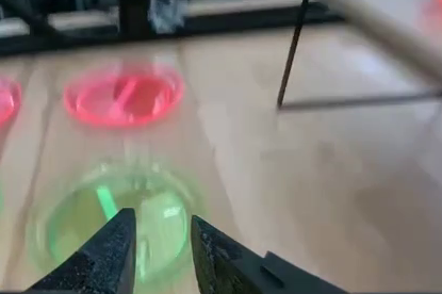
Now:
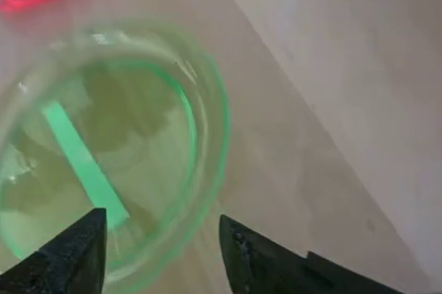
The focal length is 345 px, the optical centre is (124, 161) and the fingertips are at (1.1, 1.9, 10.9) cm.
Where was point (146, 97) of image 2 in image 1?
[163, 204]
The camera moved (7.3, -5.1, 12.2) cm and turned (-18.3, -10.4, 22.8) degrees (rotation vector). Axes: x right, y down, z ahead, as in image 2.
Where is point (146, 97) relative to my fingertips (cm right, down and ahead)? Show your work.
Same point in image 1: (163, 204)
Lens distortion: small
With the camera's turn undone = (163, 204) rotated by (18.3, 10.4, -22.8) degrees = (221, 62)
Shift in x = 221 - 146 = 75 px
Pixels from centre = 221 - 124 = 97 px
Depth = (focal length * move right - pixels from centre * move ahead) / shift = (345 * 7.3 - 97 * 12.2) / 75 = (2518.5 - 1183.4) / 75 = 1335.1 / 75 = 17.8 cm
Right of the camera = (x - centre x) * depth / focal length = (146 - 124) * 17.8 / 345 = 1.1 cm
Down from the camera = (y - centre y) * depth / focal length = (97 - 161) * 17.8 / 345 = -3.3 cm
From the fingertips = (right, down, depth) - fingertips = (1.1, -3.3, 17.8) - (1.1, 1.9, 10.9) = (0.0, -5.2, 6.9) cm
Between the fingers? no
